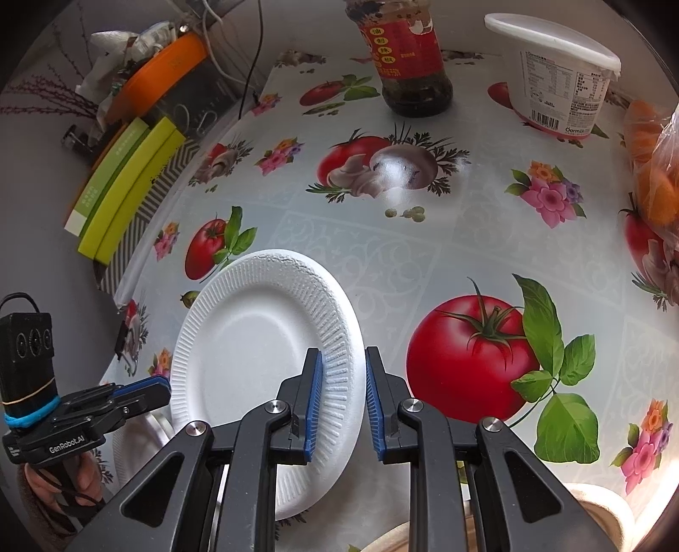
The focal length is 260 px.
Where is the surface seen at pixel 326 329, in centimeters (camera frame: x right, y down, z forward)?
(-0.6, 2.0, 13.0)

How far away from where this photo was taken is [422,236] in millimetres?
148

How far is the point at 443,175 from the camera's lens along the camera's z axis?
157 mm

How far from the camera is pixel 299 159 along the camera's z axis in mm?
225

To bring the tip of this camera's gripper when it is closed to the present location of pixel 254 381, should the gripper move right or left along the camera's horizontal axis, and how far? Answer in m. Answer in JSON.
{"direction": "left", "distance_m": 0.054}

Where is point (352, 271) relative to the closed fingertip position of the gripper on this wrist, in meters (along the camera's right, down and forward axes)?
(0.007, -0.047, 0.028)

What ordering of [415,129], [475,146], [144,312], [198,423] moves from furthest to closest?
[144,312] > [415,129] > [475,146] > [198,423]

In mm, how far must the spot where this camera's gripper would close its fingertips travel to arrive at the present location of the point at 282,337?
42

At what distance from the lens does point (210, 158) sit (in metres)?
0.312

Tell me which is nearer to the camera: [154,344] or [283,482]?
[283,482]

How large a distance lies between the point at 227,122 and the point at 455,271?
0.494 m

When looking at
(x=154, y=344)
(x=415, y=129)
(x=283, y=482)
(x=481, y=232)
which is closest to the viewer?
(x=283, y=482)

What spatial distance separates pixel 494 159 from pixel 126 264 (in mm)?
535

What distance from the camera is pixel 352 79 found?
26.7cm

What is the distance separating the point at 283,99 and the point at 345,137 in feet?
0.659

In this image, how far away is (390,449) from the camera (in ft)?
0.213

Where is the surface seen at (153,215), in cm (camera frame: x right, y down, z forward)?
(-33.5, -13.2, 37.3)

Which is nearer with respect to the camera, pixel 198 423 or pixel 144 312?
pixel 198 423

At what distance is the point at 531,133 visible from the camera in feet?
0.456

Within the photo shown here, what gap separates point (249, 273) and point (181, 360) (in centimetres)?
9.9

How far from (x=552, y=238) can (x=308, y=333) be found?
0.154 metres

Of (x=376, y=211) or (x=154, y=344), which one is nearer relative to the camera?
(x=376, y=211)

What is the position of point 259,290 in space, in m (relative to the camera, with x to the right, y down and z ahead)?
(-0.052, 0.001, 0.165)

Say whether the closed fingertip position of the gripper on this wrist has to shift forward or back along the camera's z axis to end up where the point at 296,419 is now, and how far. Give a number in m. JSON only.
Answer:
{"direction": "back", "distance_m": 0.053}

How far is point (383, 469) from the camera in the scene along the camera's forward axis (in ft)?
0.357

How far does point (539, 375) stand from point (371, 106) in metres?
0.271

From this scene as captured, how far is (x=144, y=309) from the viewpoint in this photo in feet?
0.848
